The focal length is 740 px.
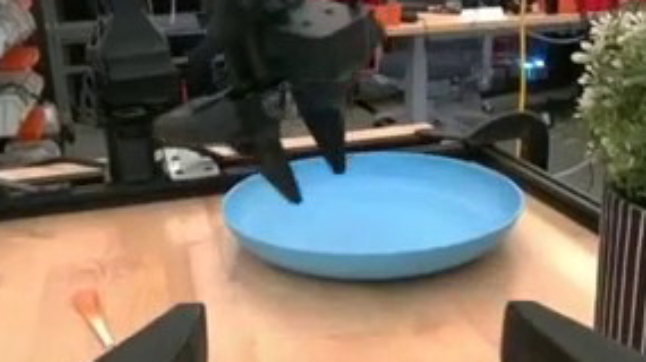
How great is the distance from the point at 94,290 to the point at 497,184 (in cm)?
34.3

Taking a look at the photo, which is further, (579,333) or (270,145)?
(270,145)

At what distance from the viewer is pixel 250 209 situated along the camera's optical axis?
1.988 feet

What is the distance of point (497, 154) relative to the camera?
0.748 m

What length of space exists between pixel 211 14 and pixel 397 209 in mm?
253

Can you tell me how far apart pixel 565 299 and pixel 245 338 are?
0.211 m

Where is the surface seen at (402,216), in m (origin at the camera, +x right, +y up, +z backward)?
(0.066, -0.031, -0.631)

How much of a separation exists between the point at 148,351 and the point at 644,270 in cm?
30.2

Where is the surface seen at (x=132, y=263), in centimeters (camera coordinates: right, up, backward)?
(-15.1, -6.6, -56.8)

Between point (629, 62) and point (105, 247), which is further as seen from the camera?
point (105, 247)

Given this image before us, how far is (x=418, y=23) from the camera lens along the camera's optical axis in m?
2.556

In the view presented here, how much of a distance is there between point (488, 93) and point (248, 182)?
3299 millimetres

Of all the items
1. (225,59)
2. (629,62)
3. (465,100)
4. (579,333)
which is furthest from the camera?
(465,100)

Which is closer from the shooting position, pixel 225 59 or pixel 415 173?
pixel 225 59

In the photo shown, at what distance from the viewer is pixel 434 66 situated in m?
3.654

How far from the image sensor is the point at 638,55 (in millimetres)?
319

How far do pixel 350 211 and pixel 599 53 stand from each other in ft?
1.089

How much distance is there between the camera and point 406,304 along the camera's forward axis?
1.600 ft

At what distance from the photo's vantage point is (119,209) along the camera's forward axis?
0.687 meters

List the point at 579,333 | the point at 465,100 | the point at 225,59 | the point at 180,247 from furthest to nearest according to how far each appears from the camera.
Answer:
the point at 465,100
the point at 180,247
the point at 225,59
the point at 579,333

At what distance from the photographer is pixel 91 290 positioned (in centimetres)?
52.7

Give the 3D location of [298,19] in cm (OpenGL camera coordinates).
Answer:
(-1.7, 10.2, -46.4)

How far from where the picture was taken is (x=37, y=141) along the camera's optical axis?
2.895m
